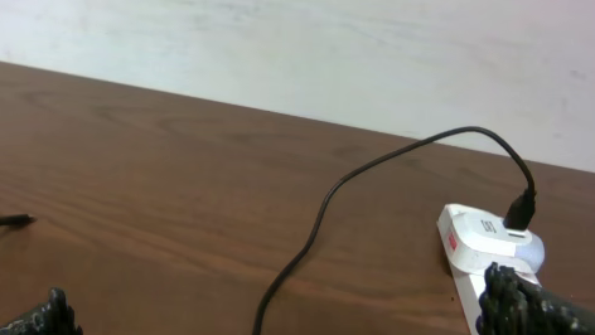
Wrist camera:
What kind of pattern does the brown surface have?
It has a wood grain pattern with darker streaks running along it.
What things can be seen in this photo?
A brown table, a black cable, a white plastic device, a pale wall, the dark gripper tips and a small dark object at the left edge are in view.
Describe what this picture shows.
A black cable curves across a brown wood-grain surface and plugs into a white device on the right, with a pale wall behind and dark, rough-looking gripper tips at the bottom corners.
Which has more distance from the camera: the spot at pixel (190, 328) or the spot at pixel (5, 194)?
The spot at pixel (5, 194).
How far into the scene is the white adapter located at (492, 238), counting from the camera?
Around 0.327 meters.
